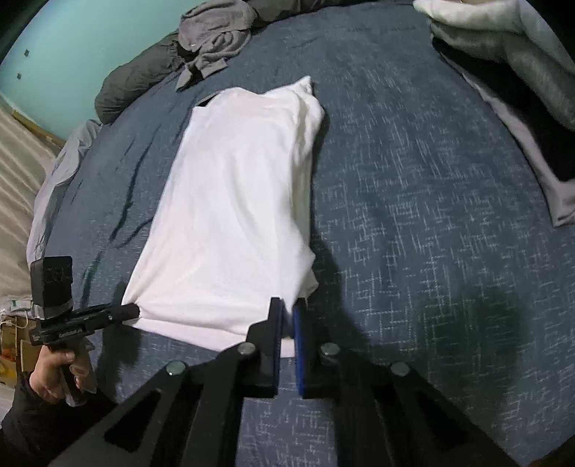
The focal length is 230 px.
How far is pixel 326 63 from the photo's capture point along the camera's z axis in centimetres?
31.5

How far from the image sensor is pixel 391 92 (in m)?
0.225

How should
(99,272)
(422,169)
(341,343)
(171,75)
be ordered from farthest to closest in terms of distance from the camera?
(171,75) > (99,272) > (422,169) > (341,343)

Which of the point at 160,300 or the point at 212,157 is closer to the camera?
the point at 160,300

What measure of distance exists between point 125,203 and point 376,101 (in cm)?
46.6

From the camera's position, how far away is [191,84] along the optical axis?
53.1cm

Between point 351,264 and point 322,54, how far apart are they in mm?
412

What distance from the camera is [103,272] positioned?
320 mm

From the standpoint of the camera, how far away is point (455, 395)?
3.23 inches

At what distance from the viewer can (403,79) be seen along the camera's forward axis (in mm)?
229

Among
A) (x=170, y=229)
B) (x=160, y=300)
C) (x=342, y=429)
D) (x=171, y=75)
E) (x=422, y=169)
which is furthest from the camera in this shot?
(x=171, y=75)

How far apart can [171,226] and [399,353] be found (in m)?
0.250

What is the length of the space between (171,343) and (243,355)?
0.168 meters

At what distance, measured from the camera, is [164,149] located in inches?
15.33

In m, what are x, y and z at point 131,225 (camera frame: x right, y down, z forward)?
(-0.270, -0.018, 0.330)

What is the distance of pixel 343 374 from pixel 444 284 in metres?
0.102

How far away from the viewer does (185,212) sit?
0.766 feet

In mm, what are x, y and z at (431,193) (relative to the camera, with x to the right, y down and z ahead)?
(113, -33, 152)

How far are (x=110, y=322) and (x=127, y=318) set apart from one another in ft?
0.079

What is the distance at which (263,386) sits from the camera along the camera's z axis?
0.204ft

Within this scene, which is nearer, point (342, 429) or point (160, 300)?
point (342, 429)

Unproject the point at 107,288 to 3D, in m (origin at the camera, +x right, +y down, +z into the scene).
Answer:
(-0.311, 0.088, 0.295)

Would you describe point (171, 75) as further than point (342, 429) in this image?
Yes
